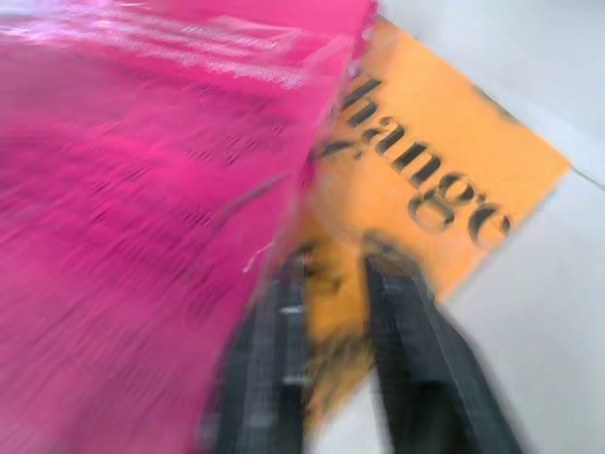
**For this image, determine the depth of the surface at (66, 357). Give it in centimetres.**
Depth: 8.8 cm.

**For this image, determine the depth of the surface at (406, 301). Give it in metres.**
Close to 0.073 m.

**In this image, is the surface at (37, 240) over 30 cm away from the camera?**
No

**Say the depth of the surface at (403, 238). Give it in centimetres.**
About 12.7 cm from the camera.

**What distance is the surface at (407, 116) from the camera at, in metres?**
Looks like 0.154 m.

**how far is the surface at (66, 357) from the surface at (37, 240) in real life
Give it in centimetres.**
It's about 3.9 cm.

